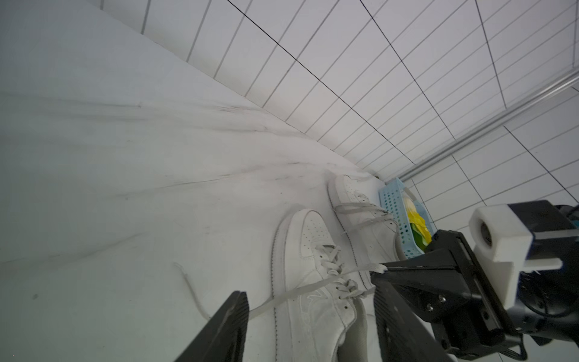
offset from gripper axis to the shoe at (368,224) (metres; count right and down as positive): +0.150, +0.186
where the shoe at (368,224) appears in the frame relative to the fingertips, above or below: above
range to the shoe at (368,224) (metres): 0.438
